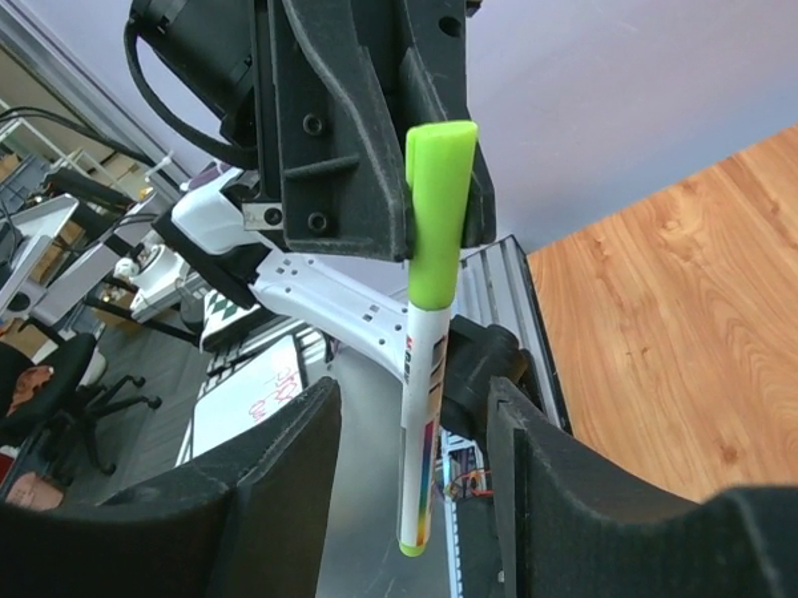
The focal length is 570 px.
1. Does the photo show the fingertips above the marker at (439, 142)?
no
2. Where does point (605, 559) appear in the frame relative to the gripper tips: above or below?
below
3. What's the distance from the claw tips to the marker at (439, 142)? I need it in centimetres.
7
